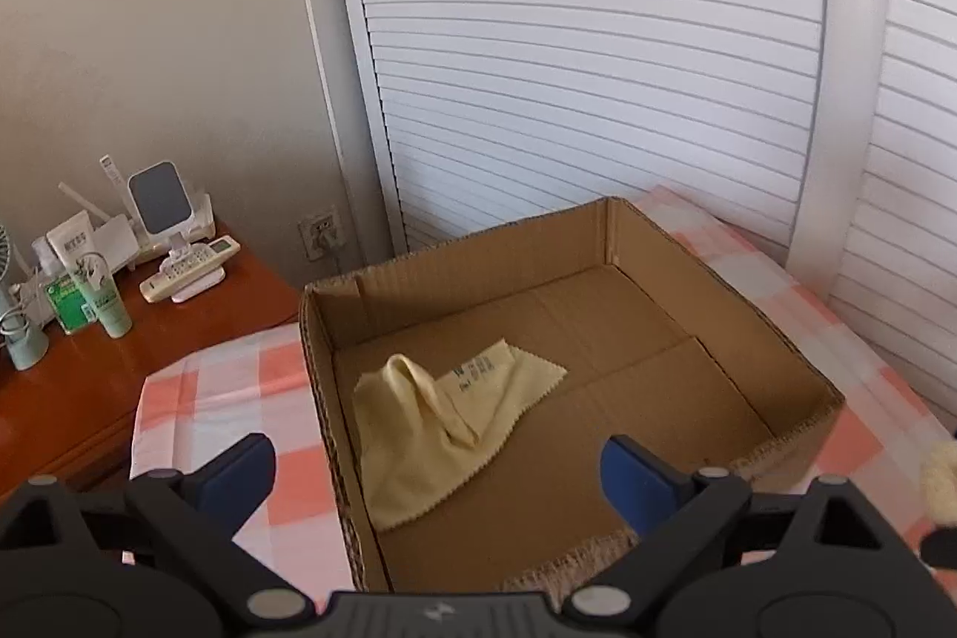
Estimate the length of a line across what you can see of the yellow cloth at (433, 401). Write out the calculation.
Physical size ≈ 8.5 cm
Endpoints: (396, 353), (484, 467)
Apparent size = sqrt((484 - 396)^2 + (467 - 353)^2) = 144 px
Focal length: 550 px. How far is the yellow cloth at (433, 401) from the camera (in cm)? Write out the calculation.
Depth = focal length * physical size / apparent size = 550 * 8.5 / 144 = 32.5 cm
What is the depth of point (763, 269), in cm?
43.0
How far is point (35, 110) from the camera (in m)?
0.610
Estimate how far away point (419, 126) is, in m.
0.868
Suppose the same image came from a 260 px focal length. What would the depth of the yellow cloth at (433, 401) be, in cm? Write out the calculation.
Depth = focal length * physical size / apparent size = 260 * 8.5 / 144 = 15.3 cm
